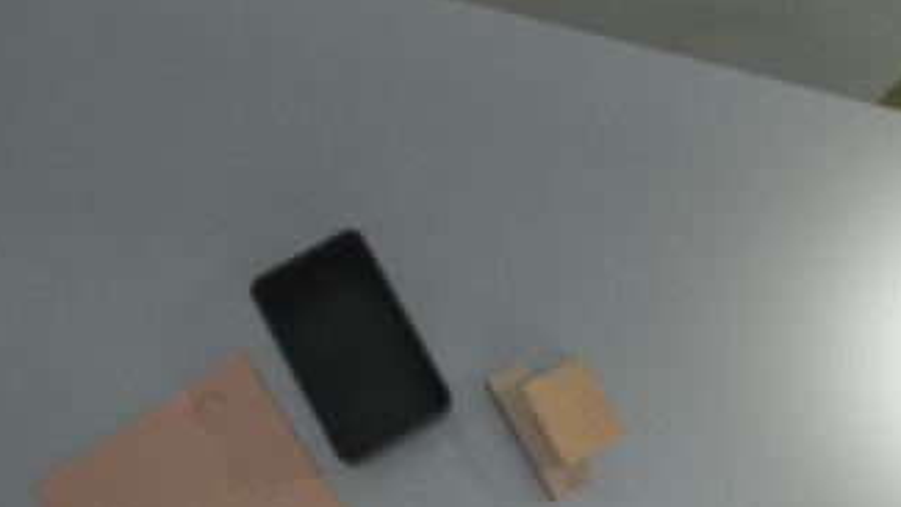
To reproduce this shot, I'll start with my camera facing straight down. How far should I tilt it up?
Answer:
11°.
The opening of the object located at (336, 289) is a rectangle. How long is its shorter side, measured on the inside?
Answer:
3.2in.
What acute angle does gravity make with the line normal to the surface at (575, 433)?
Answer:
51°.
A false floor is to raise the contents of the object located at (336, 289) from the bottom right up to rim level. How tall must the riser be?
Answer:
3.4in.
